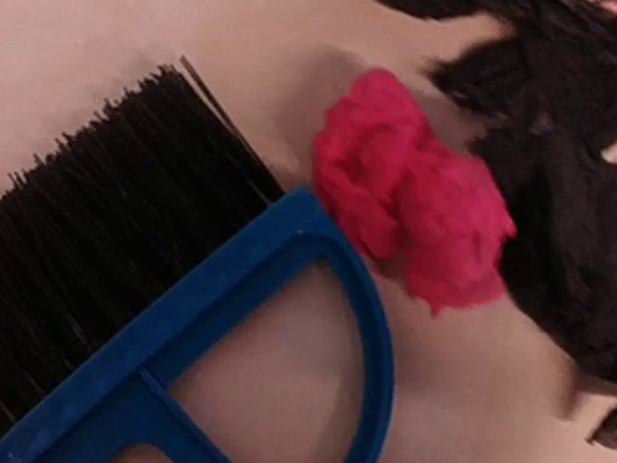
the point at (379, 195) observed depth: 11.0 cm
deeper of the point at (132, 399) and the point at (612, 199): the point at (612, 199)
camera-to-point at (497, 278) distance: 11.2 cm
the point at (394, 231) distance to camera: 11.1 cm
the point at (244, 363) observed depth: 11.0 cm
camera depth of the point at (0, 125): 10.7 cm
